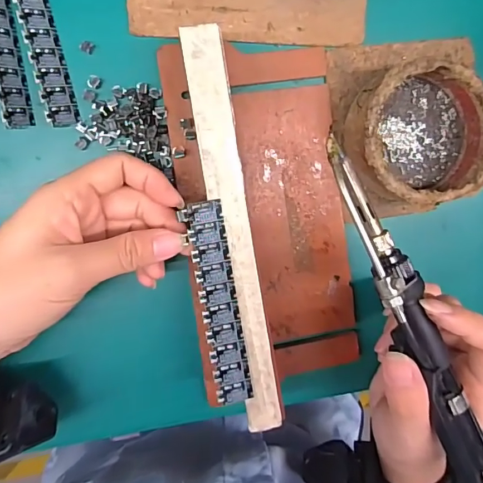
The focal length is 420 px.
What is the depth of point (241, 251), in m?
0.224
